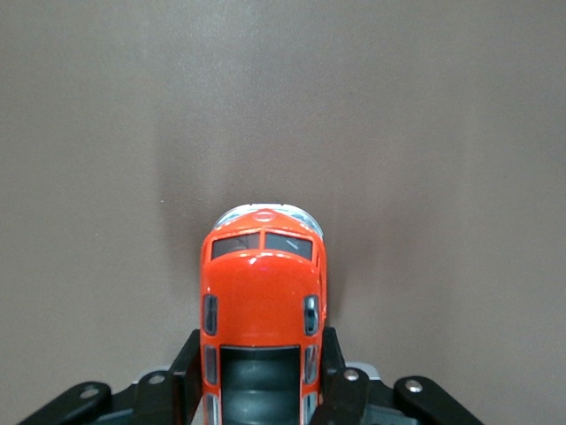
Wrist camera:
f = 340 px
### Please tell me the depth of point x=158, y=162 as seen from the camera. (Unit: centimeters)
From where the picture was taken, point x=158, y=162 is about 16.0 cm away.

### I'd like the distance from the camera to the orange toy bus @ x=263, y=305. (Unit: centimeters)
The depth of the orange toy bus @ x=263, y=305 is 11.7 cm.

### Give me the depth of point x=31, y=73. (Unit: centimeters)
Seen from the camera, point x=31, y=73 lies at a depth of 15.4 cm.

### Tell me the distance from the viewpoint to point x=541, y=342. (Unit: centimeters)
Point x=541, y=342 is at a depth of 17.6 cm.

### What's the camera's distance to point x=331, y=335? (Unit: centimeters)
From the look of it, point x=331, y=335 is 14.9 cm from the camera.

